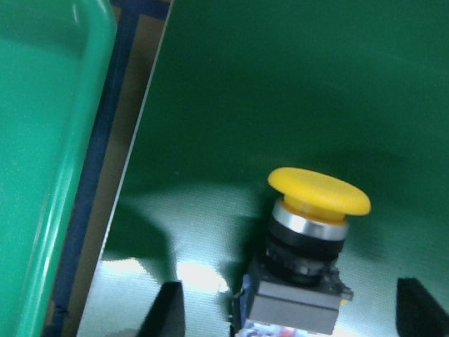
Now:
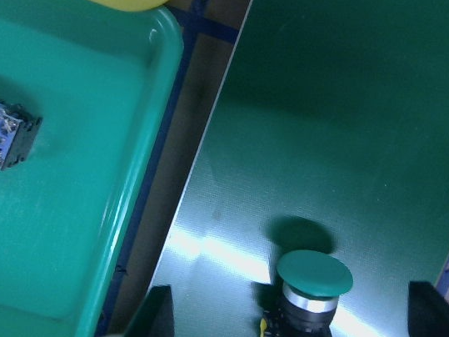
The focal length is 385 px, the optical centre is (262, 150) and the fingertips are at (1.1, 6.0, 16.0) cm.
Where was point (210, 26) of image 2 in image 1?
[152, 5]
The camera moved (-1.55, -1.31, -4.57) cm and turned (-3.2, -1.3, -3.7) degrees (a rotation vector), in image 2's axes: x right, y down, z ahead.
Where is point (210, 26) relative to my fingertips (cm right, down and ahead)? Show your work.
Match in image 1: (152, 5)
Lens distortion: small
With the camera's turn undone = (152, 5) rotated by (3.2, 1.3, 3.7) degrees = (169, -26)
Parallax in y = -26 - 26 = -52 px
Pixels from centre = -26 - 150 = -176 px
Depth = (focal length × move down - pixels from centre × move ahead) / parallax = (385 × (-1.31) - (-176) × (-4.57)) / (-52) = (-504.35 - 804.32) / (-52) = -1308.67 / (-52) = 25.2 cm
Right of the camera = (x - centre x) × depth / focal length = (210 - 262) × 25.2 / 385 = -3.4 cm
Down from the camera = (y - centre y) × depth / focal length = (26 - 150) × 25.2 / 385 = -8.1 cm
Offset = (right, down, depth) - fingertips = (-3.4, -8.1, 25.2) - (1.1, 6.0, 16.0) = (-4.5, -14.1, 9.2) cm
Between the fingers? no
